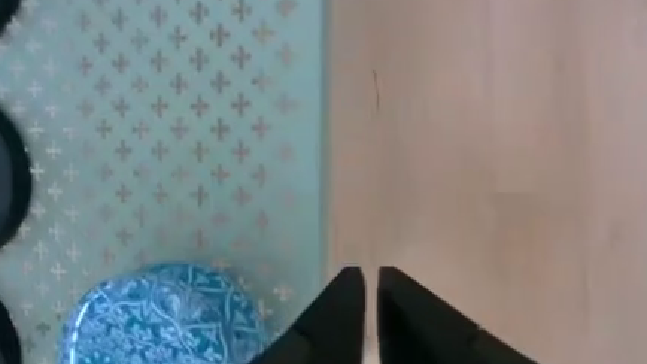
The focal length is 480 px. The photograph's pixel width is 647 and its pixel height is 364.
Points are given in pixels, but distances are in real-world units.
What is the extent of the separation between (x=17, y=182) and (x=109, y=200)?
38 mm

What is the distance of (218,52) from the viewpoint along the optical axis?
17.0 centimetres

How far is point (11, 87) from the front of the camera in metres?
0.192

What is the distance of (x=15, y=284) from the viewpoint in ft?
0.643

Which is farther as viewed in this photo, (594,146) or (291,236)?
(594,146)

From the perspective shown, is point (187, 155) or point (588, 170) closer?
point (187, 155)

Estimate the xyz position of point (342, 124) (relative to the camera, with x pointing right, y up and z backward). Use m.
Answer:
(0.011, 0.035, -0.299)

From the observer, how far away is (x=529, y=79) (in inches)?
10.71

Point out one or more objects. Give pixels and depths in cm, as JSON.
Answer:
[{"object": "blue tin", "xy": [161, 321], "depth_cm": 14.0}]

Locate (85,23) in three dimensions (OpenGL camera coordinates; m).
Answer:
(-0.089, 0.060, -0.182)

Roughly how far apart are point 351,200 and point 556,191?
0.118m

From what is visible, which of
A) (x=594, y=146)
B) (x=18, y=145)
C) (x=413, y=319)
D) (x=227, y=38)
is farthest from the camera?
(x=594, y=146)

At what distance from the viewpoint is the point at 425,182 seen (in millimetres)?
288

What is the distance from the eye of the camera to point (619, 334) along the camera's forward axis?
265mm

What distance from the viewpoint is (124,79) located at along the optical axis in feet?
0.589

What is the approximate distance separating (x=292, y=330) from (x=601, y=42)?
10.40 inches

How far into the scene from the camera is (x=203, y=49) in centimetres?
17.1

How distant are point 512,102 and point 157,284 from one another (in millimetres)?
218
